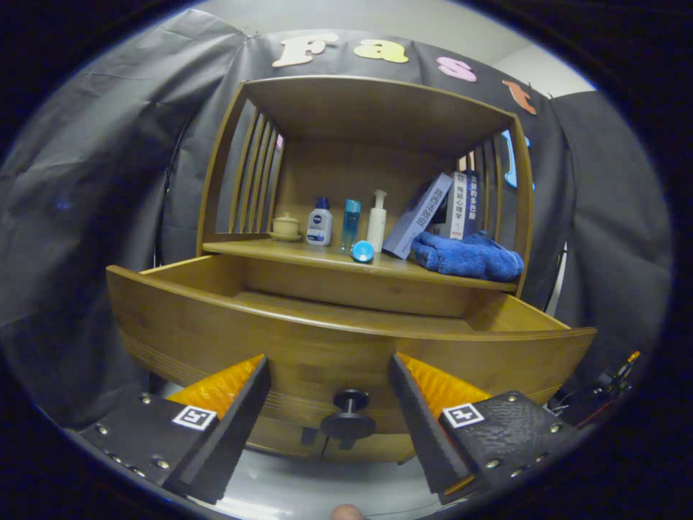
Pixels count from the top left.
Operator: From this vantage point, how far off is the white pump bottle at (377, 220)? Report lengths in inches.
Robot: Maybe 24.0in.
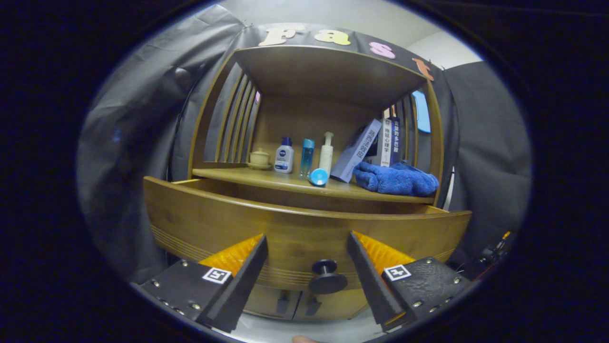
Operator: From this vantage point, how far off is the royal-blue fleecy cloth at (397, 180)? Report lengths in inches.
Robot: Maybe 10.4in.
